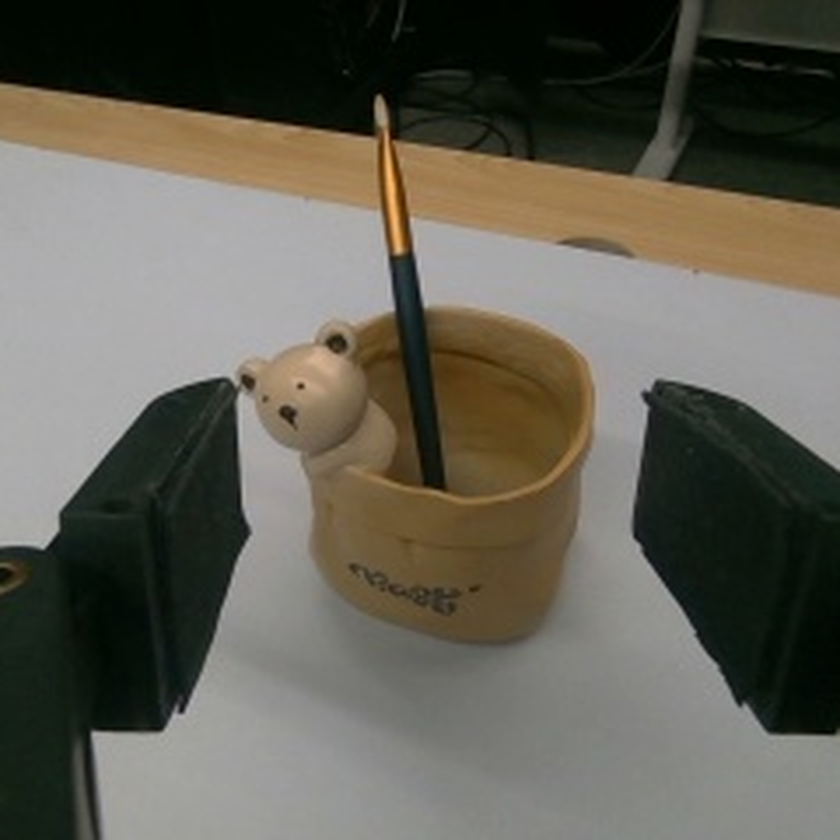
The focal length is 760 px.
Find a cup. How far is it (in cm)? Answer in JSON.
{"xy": [446, 561], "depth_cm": 19.5}
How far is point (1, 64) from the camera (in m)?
1.084
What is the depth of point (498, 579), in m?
0.200
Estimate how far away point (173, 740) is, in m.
0.226
